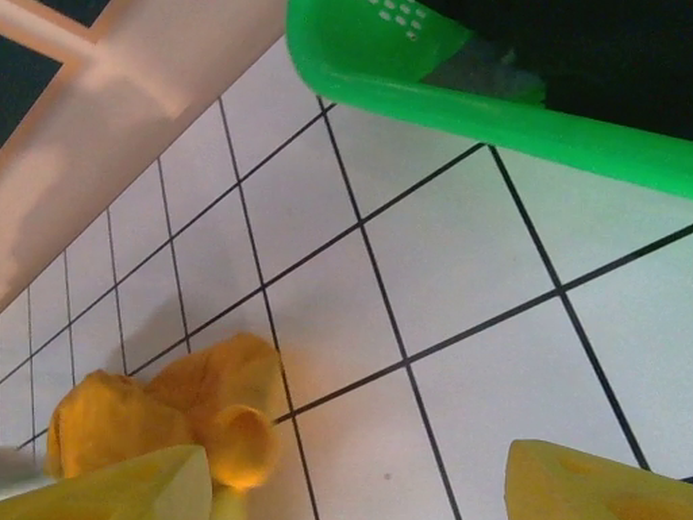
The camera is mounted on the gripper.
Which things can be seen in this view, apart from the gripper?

A green basket, a crumpled orange cloth, a white gridded surface

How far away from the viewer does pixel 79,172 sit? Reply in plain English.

From the look of it, pixel 79,172 is 56.1cm from the camera.

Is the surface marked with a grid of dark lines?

Yes, black lines on white

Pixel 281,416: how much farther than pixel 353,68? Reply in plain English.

Behind pixel 353,68, at a greater camera distance, sits pixel 281,416, by 9.2cm.

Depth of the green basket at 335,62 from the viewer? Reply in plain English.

From the lens, the green basket at 335,62 is about 27.8cm away.

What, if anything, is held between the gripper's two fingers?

Nothing

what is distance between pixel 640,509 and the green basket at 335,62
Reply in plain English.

The distance from pixel 640,509 to the green basket at 335,62 is 25.2cm.

